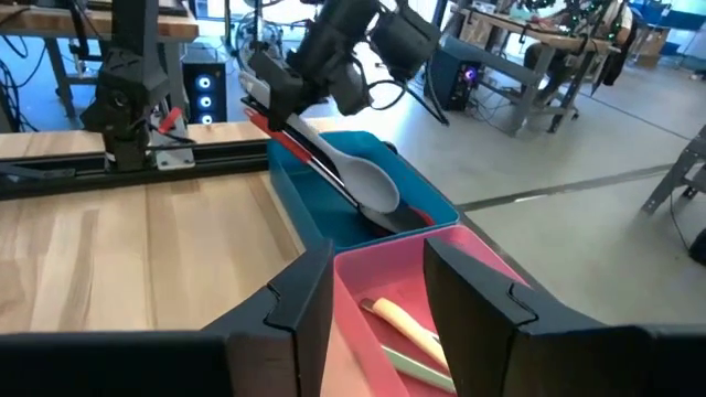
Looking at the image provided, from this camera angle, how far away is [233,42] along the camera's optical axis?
344.4 cm

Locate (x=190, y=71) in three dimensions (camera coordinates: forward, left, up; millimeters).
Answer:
(2009, 908, 704)

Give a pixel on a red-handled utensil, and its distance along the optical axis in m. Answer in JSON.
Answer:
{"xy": [289, 140], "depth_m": 0.521}

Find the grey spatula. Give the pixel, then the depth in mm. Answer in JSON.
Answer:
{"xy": [370, 181], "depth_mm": 508}

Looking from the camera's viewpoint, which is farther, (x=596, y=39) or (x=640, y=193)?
(x=596, y=39)

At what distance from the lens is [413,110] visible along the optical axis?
11.002 feet

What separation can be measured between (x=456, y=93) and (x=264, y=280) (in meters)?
3.403

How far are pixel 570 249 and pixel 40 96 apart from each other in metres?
3.419

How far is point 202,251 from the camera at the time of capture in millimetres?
426

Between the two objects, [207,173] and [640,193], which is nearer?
[207,173]

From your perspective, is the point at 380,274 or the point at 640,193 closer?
the point at 380,274

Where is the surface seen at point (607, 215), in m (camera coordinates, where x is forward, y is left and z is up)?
(2.335, -1.685, -0.129)

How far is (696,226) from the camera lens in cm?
234.3

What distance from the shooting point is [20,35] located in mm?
1104

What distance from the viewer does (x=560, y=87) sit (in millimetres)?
3385

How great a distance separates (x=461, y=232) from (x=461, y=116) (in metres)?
3.241

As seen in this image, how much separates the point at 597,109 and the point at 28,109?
5.259 metres

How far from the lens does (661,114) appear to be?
13.375 feet

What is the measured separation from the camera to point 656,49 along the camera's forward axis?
5078 mm
